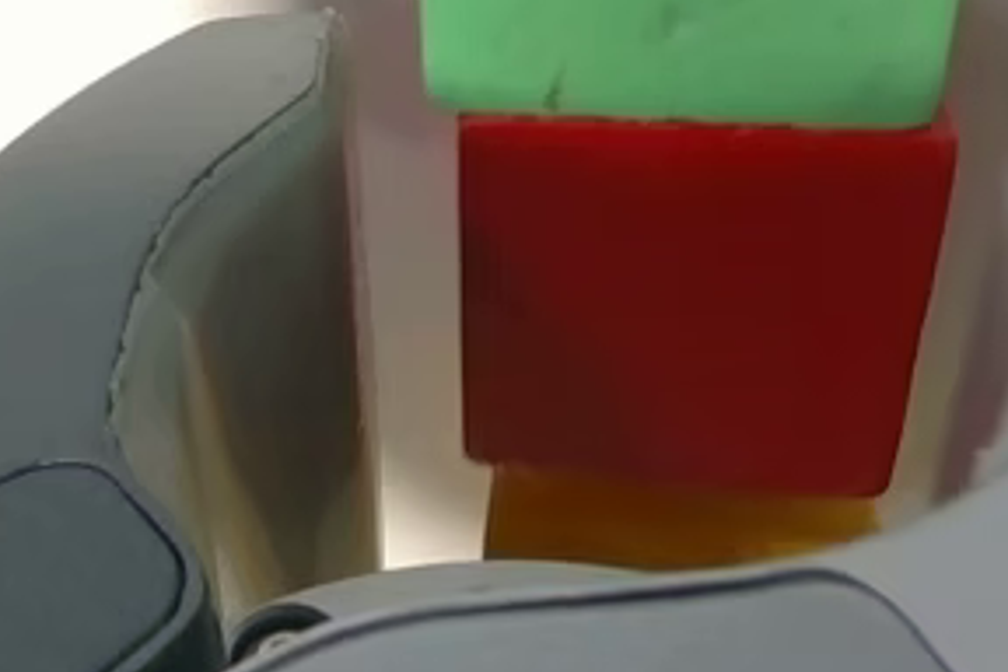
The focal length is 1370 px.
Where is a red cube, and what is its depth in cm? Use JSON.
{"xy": [698, 299], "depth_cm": 11.5}
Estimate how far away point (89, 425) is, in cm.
7.8
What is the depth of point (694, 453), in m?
0.122
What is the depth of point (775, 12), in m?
0.103
